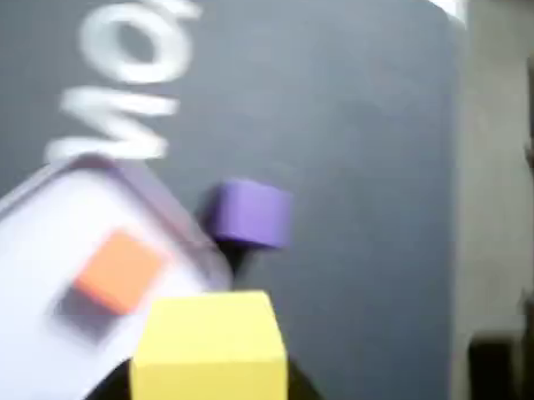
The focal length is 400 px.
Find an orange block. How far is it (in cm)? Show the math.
Position in the image: (126, 267)
Opposite edges: (99, 302), (140, 241)
Span in the image = √((140 − 99)² + (302 − 241)²) = 73 px
Real span ≈ 2.5 cm
Distance = focal length × real span / span in the image = 400 × 2.5 / 73 = 13.7 cm
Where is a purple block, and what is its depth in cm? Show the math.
Position in the image: (251, 215)
Opposite edges: (247, 243), (256, 181)
Span in the image = √((256 − 247)² + (243 − 181)²) = 63 px
Real span ≈ 2.6 cm
Distance = focal length × real span / span in the image = 400 × 2.6 / 63 = 16.5 cm
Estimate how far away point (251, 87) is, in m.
0.186
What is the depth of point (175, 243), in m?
0.163
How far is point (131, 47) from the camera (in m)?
0.165
